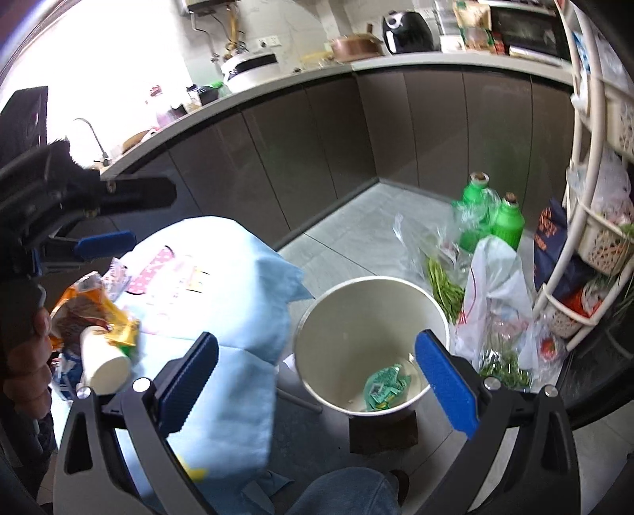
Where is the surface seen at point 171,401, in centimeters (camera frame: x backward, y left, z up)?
(-6.3, 5.1, -4.8)

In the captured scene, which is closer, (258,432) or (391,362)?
(258,432)

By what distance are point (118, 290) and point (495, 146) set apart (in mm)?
1326

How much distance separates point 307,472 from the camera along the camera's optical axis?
55.6 cm

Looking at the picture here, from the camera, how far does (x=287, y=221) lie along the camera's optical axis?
1.23 m

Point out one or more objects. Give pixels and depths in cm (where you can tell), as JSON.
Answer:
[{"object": "crumpled green wrapper", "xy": [384, 385], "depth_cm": 40.0}, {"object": "orange snack bag", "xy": [90, 309]}, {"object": "white trash bin", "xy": [349, 302], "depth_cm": 37.4}, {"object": "light blue cartoon cloth", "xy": [238, 286], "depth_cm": 26.9}, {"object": "white paper cup", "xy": [105, 361]}, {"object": "brown block", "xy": [382, 430], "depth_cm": 38.7}]

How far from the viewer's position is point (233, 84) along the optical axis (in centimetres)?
95.9

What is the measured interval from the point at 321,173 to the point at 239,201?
464 mm

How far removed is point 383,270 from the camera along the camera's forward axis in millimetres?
992

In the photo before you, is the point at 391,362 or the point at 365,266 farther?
the point at 365,266

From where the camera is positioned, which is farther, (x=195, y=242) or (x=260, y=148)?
(x=260, y=148)

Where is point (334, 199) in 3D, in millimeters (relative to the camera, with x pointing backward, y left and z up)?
(-1360, -92, 370)

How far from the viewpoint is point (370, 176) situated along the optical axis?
4.789 feet

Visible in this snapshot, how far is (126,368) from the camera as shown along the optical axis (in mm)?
204

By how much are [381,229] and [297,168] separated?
20.24 inches

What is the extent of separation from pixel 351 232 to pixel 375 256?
22.4 cm

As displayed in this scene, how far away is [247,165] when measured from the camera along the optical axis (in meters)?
0.97

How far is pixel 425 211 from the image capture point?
1.18 metres
